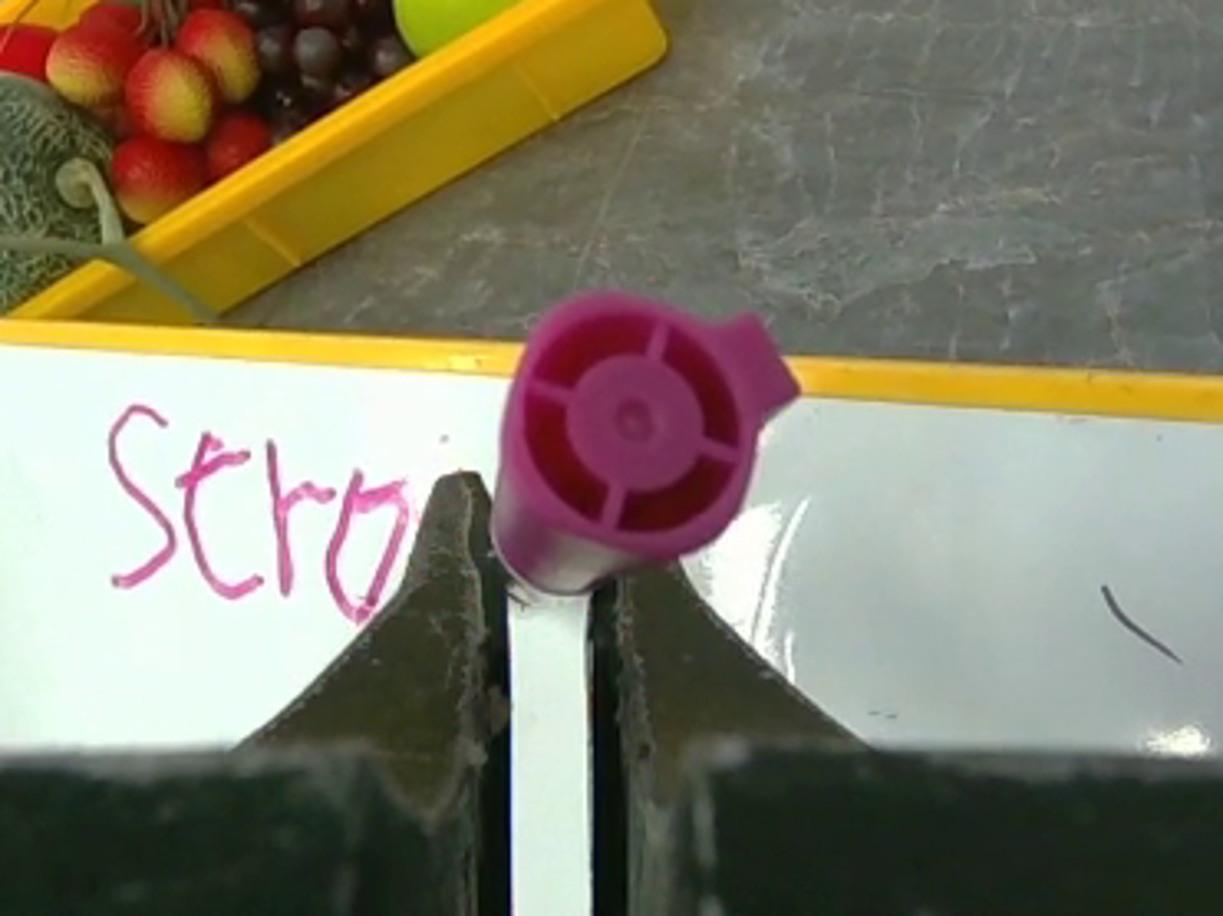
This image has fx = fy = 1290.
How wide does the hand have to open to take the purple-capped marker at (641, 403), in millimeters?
15 mm wide.
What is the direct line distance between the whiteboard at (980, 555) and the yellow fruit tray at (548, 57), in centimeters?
That's roughly 33.5 cm.
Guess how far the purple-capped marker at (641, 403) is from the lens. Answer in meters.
It's about 0.074 m away.
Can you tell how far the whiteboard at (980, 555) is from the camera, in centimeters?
I'd estimate 17.8 cm.
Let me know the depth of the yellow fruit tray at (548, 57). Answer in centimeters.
Its depth is about 47.7 cm.
